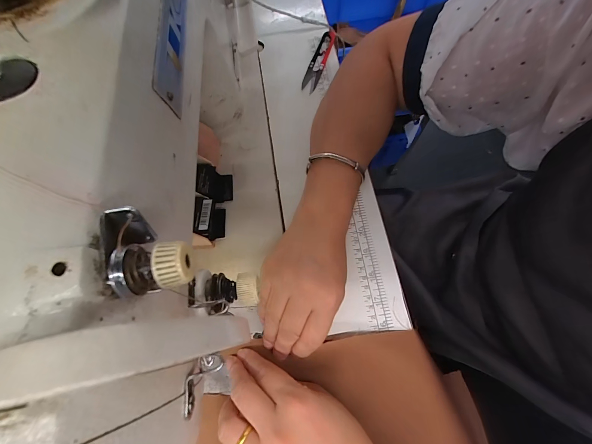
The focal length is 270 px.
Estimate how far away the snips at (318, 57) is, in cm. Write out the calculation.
Endpoints: (331, 28), (303, 89)
Actual size: about 9.6 cm
Size in the image = sqrt((331 - 303)^2 + (89 - 28)^2) = 67 px
Depth = focal length * actual size / size in the image = 270 * 9.6 / 67 = 38.7 cm
